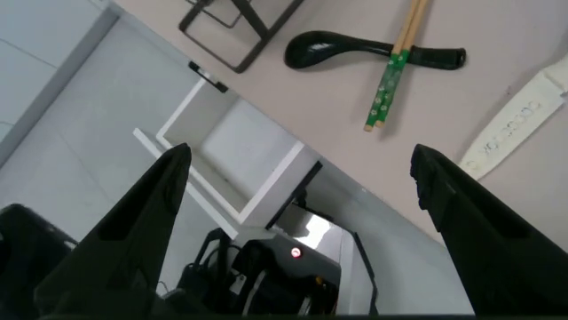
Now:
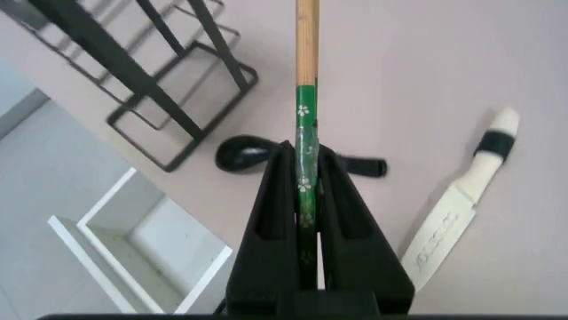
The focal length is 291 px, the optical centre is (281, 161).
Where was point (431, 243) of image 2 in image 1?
[504, 132]
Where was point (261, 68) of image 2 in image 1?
out of view
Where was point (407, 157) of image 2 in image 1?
[489, 47]
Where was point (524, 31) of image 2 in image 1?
out of view
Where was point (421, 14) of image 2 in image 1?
out of view
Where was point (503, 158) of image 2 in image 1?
out of view
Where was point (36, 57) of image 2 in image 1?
out of view
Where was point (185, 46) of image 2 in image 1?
out of view
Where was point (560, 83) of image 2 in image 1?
out of view
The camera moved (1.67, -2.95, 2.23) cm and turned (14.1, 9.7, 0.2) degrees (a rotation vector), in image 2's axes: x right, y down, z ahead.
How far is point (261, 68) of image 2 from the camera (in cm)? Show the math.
In image 1: out of view, so can't triangulate
Depth by eye ≈ 35.8 cm
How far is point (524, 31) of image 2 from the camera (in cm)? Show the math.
In image 1: out of view, so can't triangulate
Depth by eye ≈ 31.7 cm
